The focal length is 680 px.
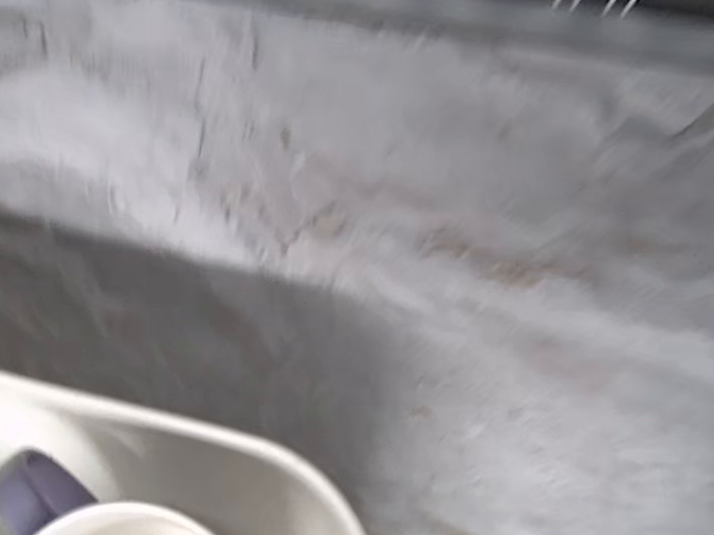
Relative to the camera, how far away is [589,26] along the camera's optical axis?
0.349 m

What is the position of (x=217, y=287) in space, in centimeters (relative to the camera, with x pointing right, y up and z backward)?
(-6.4, -0.9, -29.7)

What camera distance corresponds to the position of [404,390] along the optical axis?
28.3 centimetres

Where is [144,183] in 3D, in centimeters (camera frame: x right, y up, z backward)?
(-10.0, 3.5, -31.4)

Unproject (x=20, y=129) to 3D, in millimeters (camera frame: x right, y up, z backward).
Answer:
(-165, 62, -323)

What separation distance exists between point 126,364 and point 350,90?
15.7 centimetres

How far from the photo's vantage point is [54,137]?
1.055 feet

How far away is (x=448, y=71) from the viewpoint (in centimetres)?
33.6

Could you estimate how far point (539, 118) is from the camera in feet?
1.075

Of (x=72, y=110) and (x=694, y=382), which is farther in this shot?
(x=72, y=110)

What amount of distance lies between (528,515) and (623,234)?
12.0cm

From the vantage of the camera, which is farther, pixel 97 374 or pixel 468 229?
pixel 468 229

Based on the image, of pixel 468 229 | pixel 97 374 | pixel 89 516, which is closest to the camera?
pixel 89 516

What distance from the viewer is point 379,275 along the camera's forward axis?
0.300m

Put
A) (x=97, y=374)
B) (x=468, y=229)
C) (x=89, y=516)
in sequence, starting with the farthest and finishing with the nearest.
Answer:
(x=468, y=229) > (x=97, y=374) > (x=89, y=516)

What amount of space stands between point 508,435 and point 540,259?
73 millimetres

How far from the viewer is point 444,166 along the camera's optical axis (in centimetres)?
31.9

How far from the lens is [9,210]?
308 millimetres

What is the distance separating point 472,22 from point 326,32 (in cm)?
6.9

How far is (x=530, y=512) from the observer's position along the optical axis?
26.7cm

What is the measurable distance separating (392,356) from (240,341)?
6.6 cm

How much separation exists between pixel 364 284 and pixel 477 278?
0.158 feet

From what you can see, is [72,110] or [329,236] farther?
[72,110]
